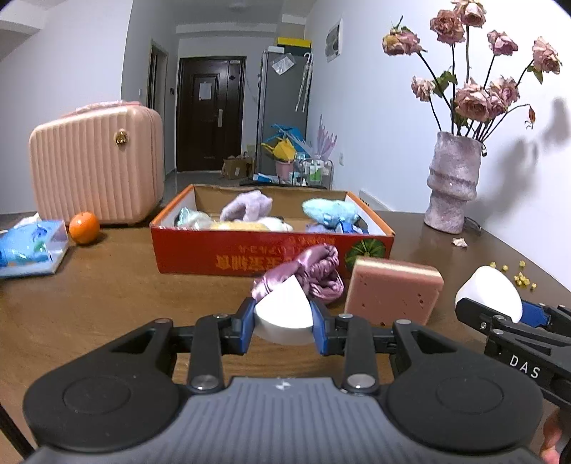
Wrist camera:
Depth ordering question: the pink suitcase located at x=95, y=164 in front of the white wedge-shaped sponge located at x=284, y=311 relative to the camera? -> Nope.
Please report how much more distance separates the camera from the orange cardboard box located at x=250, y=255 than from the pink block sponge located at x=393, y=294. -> 7.8 centimeters.
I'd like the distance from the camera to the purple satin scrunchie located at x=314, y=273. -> 30.1 centimeters.
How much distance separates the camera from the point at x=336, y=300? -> 32.2 centimeters.
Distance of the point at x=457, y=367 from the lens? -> 5.7 centimeters.
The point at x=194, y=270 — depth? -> 34.7 centimeters.
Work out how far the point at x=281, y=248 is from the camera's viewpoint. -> 33.9 centimeters.
